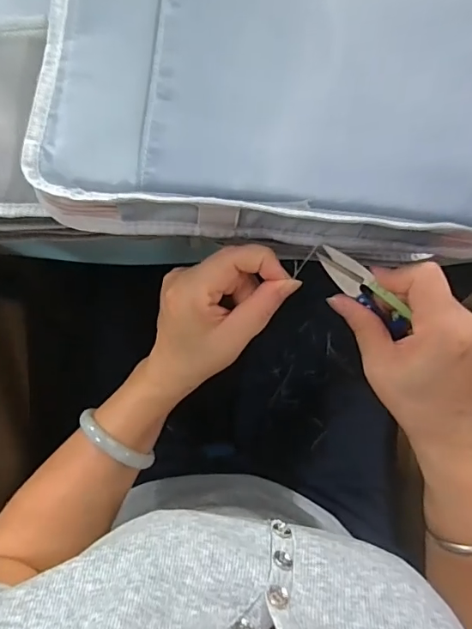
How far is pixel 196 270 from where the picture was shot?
30.7 cm

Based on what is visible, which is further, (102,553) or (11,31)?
(11,31)

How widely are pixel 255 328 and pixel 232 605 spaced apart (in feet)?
0.534

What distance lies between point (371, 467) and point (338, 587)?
0.340 m

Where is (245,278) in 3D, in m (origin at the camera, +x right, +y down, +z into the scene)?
(0.005, -0.023, 0.319)

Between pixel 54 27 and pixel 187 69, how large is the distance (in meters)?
0.093

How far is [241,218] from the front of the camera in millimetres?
307

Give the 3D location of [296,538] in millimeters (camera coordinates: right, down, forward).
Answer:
(35, 132, 281)

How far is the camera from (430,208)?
0.299 metres

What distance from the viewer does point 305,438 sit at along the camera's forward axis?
0.572m

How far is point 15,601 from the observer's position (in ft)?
0.695

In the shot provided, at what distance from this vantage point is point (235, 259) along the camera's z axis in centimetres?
30.4

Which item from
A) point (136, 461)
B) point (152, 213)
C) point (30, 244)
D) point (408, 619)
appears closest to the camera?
point (408, 619)

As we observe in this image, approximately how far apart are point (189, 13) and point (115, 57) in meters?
0.056

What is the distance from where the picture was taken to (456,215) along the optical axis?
303 mm

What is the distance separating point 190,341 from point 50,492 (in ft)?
0.519

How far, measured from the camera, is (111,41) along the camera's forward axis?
1.033ft

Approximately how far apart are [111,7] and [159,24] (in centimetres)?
3.4

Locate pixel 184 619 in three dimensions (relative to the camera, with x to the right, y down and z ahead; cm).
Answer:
(-2.5, 14.8, 22.6)

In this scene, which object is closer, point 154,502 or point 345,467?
point 154,502

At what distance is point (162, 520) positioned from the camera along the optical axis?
0.895 feet

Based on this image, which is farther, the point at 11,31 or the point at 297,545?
the point at 11,31

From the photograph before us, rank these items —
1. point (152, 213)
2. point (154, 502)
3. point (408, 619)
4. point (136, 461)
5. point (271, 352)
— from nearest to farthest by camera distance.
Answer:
point (408, 619)
point (152, 213)
point (136, 461)
point (154, 502)
point (271, 352)
